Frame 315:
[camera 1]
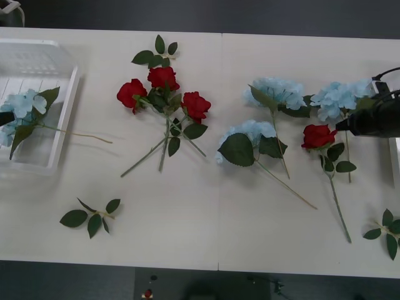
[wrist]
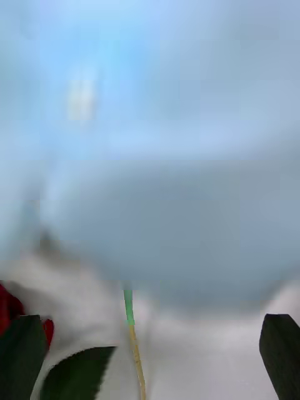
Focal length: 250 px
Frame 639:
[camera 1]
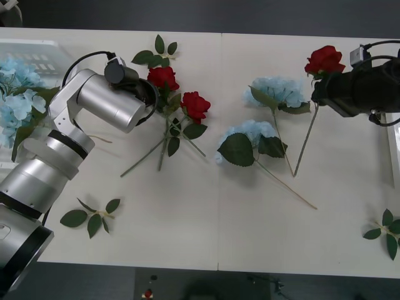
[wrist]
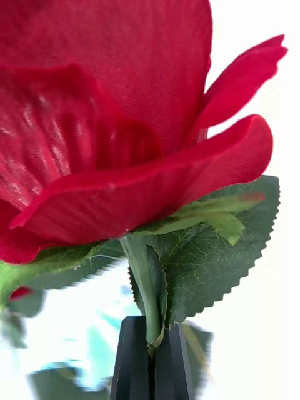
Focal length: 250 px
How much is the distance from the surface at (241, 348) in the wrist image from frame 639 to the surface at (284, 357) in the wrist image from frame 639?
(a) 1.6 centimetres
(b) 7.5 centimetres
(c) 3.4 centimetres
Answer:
(c) 3.4 centimetres
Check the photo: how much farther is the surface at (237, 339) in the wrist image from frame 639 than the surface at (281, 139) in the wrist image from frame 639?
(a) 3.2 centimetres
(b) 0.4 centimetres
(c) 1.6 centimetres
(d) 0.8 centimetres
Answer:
(a) 3.2 centimetres
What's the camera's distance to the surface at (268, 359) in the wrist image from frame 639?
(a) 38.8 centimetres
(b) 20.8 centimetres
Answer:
(b) 20.8 centimetres
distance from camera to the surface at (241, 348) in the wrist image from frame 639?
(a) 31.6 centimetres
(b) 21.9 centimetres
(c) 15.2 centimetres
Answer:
(b) 21.9 centimetres
